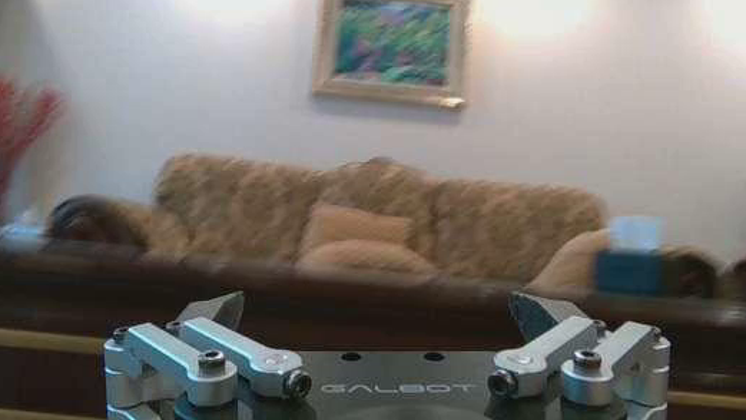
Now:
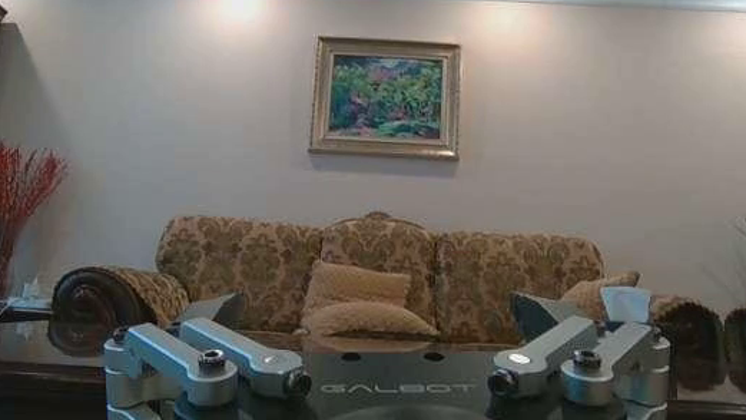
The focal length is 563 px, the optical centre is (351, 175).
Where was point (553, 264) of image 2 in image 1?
[555, 215]
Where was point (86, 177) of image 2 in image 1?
[85, 112]
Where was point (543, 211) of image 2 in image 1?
[548, 163]
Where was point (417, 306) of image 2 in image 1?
[418, 248]
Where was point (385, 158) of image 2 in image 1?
[390, 103]
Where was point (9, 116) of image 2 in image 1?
[6, 48]
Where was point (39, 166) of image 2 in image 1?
[36, 100]
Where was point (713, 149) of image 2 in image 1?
[725, 107]
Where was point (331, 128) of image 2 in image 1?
[336, 71]
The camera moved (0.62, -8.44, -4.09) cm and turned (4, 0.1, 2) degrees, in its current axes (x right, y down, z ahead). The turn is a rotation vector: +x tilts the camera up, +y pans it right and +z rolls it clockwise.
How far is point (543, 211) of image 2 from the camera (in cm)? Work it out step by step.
Same point in image 1: (548, 163)
Lens distortion: small
Without the rotation = (548, 163) rotated by (-4, -0.1, -2) degrees = (547, 195)
Parallax in y = 195 - 211 = -16 px
Pixels from centre = 195 - 175 = 20 px
Depth = (focal length × move down - pixels from centre × move ahead) / parallax = (563 × (-8.44) - 20 × (-4.09)) / (-16) = (-4751.72 - (-81.8)) / (-16) = -4669.92 / (-16) = 291.9 cm
